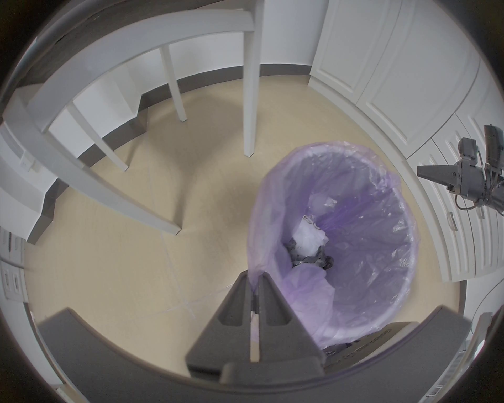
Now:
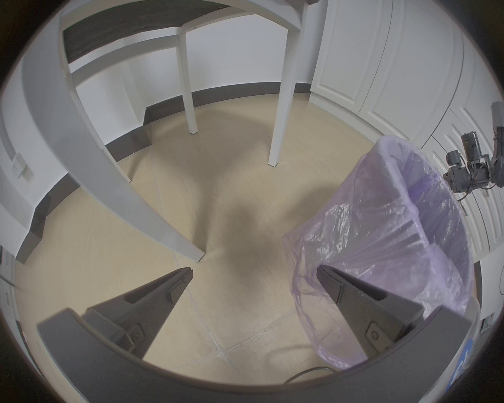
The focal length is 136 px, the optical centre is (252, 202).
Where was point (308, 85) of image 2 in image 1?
[309, 68]
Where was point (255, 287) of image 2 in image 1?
[215, 258]
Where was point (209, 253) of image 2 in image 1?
[184, 228]
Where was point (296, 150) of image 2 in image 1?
[276, 140]
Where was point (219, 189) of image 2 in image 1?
[198, 176]
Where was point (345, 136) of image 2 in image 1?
[337, 125]
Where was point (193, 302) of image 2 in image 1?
[170, 264]
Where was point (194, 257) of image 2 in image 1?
[173, 232]
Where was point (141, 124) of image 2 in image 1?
[135, 115]
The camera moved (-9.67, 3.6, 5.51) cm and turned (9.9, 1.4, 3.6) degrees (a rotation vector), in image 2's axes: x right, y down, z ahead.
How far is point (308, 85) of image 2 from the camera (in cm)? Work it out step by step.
In image 1: (309, 68)
Lens distortion: too large to triangulate
Depth ≈ 92.9 cm
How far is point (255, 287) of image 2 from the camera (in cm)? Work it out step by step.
In image 1: (215, 258)
Lens distortion: too large to triangulate
Depth ≈ 23.8 cm
